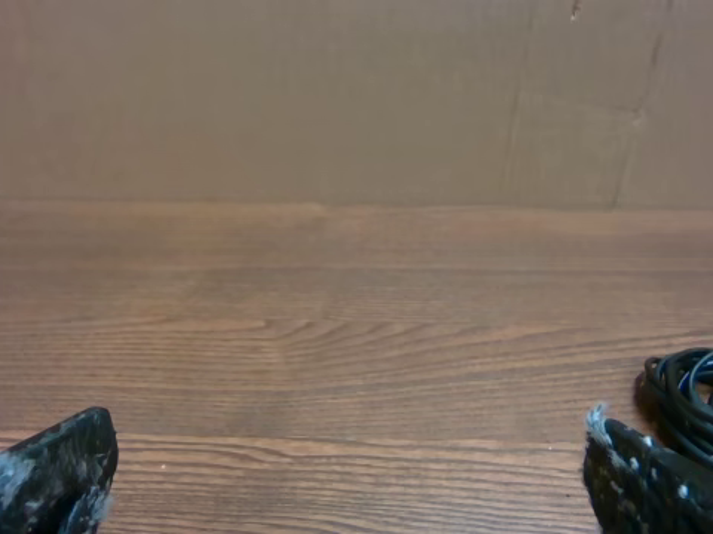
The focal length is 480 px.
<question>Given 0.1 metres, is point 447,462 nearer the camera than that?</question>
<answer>no</answer>
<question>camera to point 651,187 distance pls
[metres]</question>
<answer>0.60 metres</answer>
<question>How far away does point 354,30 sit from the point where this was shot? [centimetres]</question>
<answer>53 centimetres</answer>
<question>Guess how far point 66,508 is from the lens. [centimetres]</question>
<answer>8 centimetres</answer>
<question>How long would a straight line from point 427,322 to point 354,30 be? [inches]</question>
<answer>13 inches</answer>
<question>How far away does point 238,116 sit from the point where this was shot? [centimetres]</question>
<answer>58 centimetres</answer>
